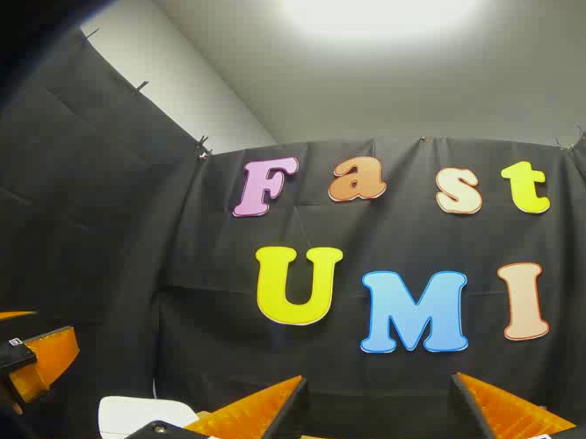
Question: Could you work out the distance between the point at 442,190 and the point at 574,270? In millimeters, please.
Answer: approx 622 millimeters

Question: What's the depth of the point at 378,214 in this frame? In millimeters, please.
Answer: Approximately 1009 millimeters.

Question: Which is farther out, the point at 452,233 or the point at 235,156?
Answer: The point at 235,156 lies farther out.

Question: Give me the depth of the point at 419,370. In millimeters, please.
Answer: The camera is 677 millimeters from the point at 419,370.

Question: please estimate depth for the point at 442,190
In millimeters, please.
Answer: Depth: 971 millimeters.

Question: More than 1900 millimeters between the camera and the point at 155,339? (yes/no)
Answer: No

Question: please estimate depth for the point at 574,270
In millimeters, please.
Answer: The depth is 589 millimeters.

